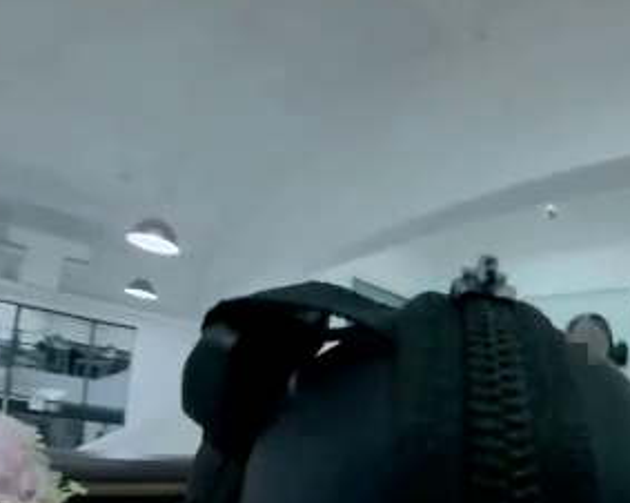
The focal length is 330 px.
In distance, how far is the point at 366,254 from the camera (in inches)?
101.63

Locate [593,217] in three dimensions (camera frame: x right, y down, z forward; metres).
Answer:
(2.375, -0.492, 2.412)

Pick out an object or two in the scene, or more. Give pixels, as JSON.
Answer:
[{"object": "strap", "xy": [221, 397]}]

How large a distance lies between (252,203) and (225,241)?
2.960 ft

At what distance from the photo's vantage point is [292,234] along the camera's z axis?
3289 millimetres

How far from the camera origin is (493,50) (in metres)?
1.912

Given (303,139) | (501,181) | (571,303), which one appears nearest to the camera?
(501,181)

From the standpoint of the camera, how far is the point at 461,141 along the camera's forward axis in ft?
5.923

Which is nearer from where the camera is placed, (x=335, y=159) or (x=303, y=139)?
(x=335, y=159)

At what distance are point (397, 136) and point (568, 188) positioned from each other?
1.321m

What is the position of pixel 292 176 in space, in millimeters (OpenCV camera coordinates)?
(-234, -743, 3708)

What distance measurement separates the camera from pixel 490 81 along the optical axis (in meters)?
1.808

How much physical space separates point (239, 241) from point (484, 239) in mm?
3000

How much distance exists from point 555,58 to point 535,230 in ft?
6.044

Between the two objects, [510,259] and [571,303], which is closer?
[571,303]

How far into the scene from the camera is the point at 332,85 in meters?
2.902

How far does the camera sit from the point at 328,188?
115.81 inches

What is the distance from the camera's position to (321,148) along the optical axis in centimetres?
333.1
